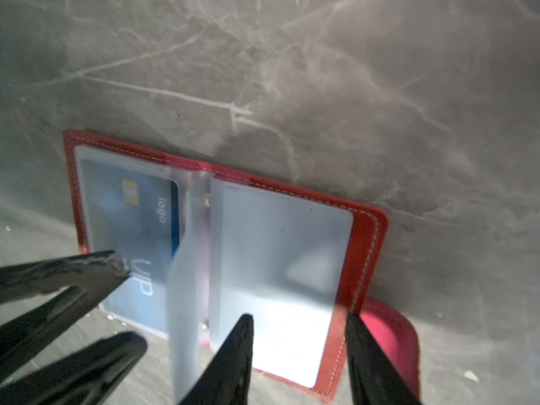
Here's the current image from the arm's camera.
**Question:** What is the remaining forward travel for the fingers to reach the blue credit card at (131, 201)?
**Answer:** 35 millimeters.

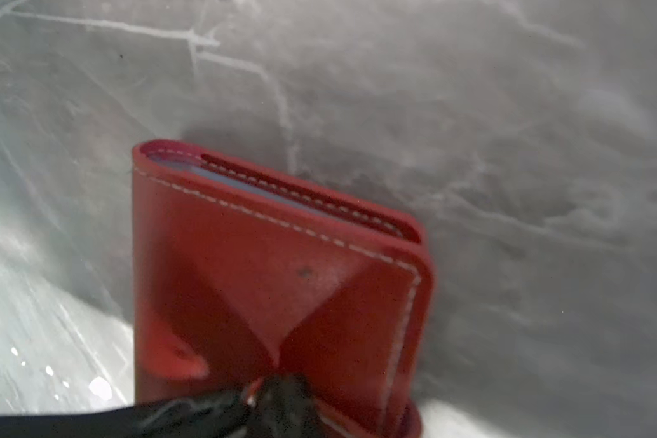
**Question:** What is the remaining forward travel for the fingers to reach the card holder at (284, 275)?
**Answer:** 7 millimeters.

